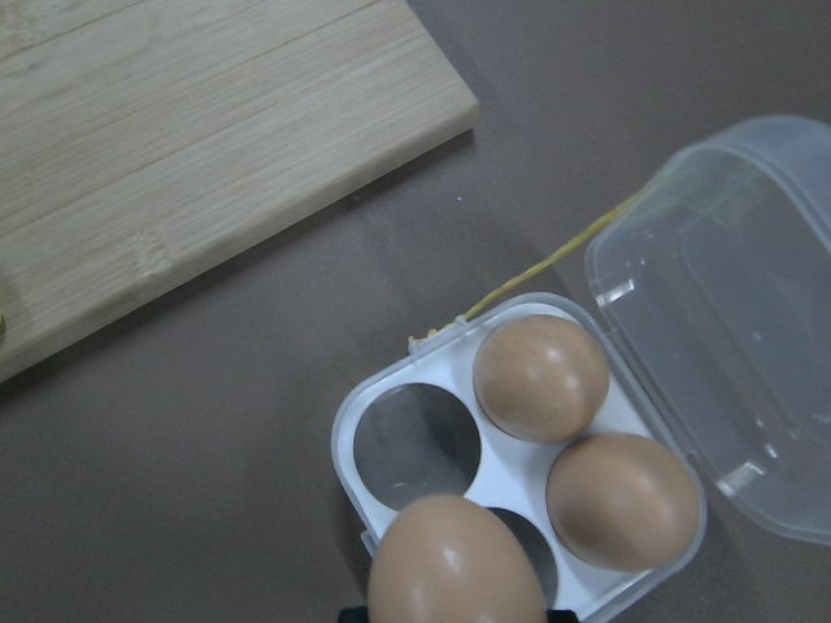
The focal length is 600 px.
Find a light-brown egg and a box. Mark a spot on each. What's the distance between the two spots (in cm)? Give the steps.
Light-brown egg: pixel (453, 565), depth ≈ 13.7 cm
Box: pixel (347, 440), depth ≈ 19.5 cm
Difference in the image plane ≈ 3.5 cm
Depth difference = 19.5 − 13.7 = 5.8 cm
Straight-line distance = √(difference in the image plane² + depth difference²) = √(3.5² + 5.8²) = 6.8 cm
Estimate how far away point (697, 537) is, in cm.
18.8
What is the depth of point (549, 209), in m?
0.260
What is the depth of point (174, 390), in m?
0.224
